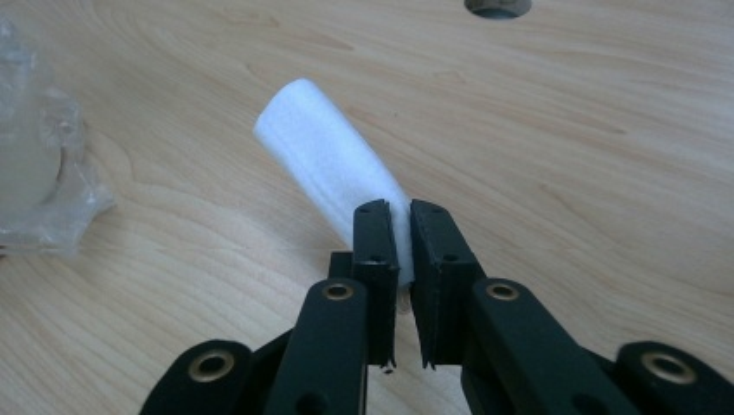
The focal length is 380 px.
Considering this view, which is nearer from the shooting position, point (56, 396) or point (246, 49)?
point (56, 396)

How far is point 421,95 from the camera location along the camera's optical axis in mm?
225

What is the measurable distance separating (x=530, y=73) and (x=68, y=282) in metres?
0.27

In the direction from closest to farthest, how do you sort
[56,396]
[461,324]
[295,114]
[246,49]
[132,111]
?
[461,324] < [295,114] < [56,396] < [132,111] < [246,49]

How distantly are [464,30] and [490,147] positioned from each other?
0.11 m

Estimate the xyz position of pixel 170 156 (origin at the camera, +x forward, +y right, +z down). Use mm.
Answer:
(215, -112, -30)

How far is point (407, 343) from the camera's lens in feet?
0.45

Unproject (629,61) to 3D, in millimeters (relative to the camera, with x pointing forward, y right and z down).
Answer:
(226, 160, -90)

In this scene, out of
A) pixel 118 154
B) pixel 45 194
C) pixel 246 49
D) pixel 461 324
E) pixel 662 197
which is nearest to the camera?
pixel 461 324

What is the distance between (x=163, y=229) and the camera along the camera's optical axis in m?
0.19

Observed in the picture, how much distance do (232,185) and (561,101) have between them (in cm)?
18.8

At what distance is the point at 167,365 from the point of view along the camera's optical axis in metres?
0.15

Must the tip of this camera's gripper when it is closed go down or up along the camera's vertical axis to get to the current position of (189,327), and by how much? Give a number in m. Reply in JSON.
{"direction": "down", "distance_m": 0.042}

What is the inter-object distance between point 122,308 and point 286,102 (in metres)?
0.12

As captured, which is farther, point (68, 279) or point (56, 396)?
point (68, 279)

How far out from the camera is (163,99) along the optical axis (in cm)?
24.6

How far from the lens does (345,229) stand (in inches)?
4.70

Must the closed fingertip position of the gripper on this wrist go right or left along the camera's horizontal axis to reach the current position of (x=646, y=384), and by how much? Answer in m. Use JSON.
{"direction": "right", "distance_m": 0.029}

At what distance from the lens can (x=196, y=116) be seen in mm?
233

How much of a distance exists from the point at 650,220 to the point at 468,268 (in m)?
0.14

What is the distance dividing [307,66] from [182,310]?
17.1 cm

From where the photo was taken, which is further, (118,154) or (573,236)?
(118,154)

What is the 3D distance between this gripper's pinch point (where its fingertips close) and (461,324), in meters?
0.04

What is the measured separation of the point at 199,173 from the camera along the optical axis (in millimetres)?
206

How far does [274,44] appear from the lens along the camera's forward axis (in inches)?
10.69

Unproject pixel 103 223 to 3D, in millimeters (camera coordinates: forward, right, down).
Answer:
(192, -135, 8)

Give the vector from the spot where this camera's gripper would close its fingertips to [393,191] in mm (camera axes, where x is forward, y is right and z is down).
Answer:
(6, 0, -14)
